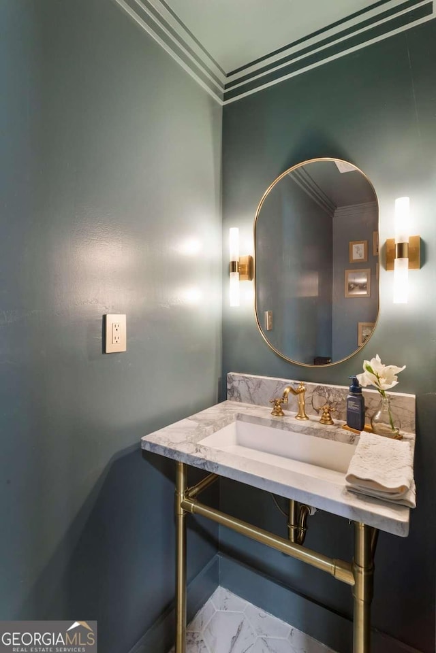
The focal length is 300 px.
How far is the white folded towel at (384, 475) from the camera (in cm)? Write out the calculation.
Opposite edges: (347, 468), (415, 488)
True span ≈ 16.8 cm
Span in pixels = √((415 - 347)² + (488 - 468)²) = 71 px
Distance = focal length × true span / span in pixels = 300 × 16.8 / 71 = 71.0 cm
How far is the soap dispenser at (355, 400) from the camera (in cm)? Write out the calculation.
Opposite edges: (355, 376), (355, 430)
True span ≈ 19.3 cm
Span in pixels = 430 - 376 = 54 px
Distance = focal length × true span / span in pixels = 300 × 19.3 / 54 = 107.2 cm
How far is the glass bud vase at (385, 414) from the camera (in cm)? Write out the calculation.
Opposite edges: (381, 396), (396, 439)
True span ≈ 15.7 cm
Span in pixels = √((396 - 381)² + (439 - 396)²) = 46 px
Distance = focal length × true span / span in pixels = 300 × 15.7 / 46 = 102.4 cm
